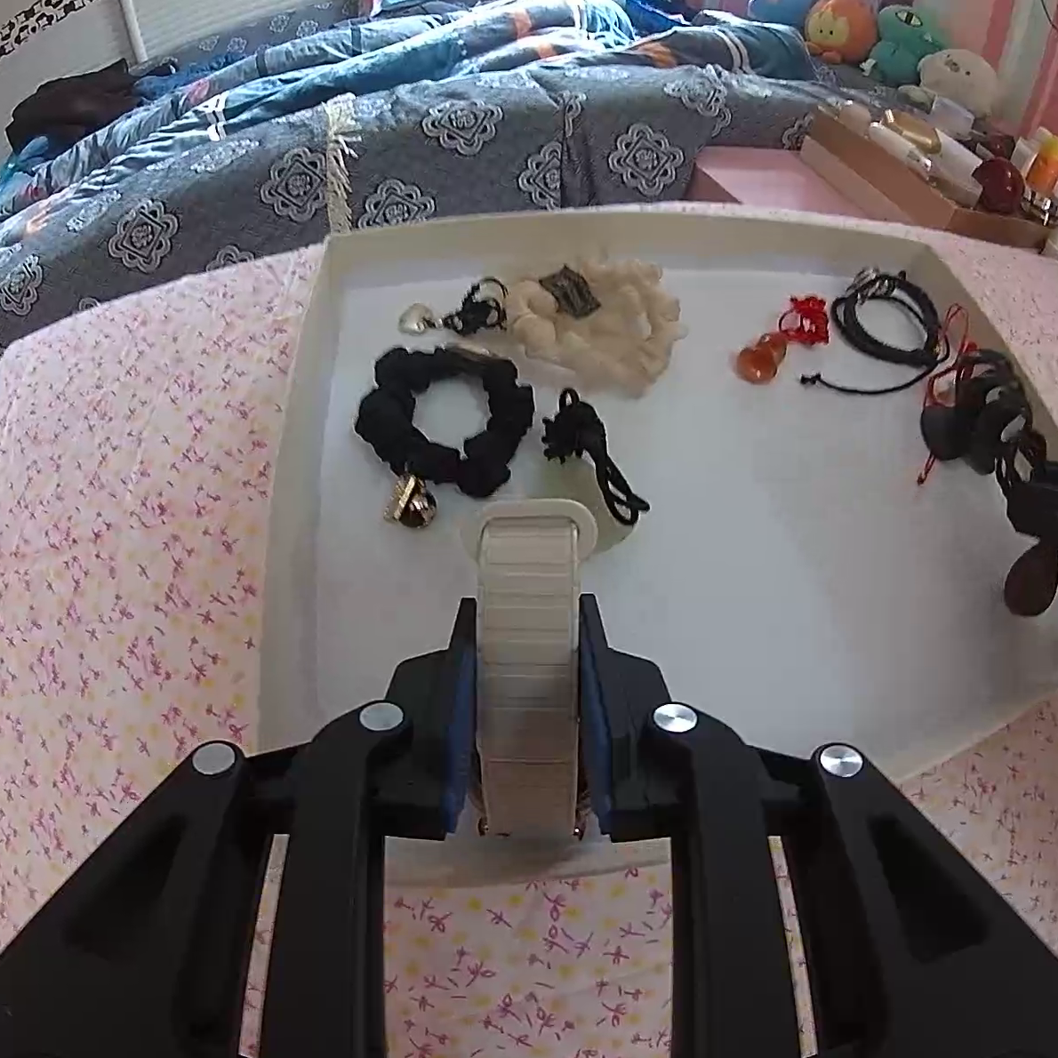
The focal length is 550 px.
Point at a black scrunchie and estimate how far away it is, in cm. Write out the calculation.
Pixel: (404, 372)
Opposite edges: (369, 392), (522, 438)
Apparent size = √((522 - 369)² + (438 - 392)²) = 160 px
Real size ≈ 5.5 cm
Distance = focal length · real size / apparent size = 550 · 5.5 / 160 = 18.9 cm
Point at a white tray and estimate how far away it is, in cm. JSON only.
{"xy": [814, 597], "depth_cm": 16.4}
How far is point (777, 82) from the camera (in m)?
0.563
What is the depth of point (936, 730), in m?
0.136
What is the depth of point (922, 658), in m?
0.150
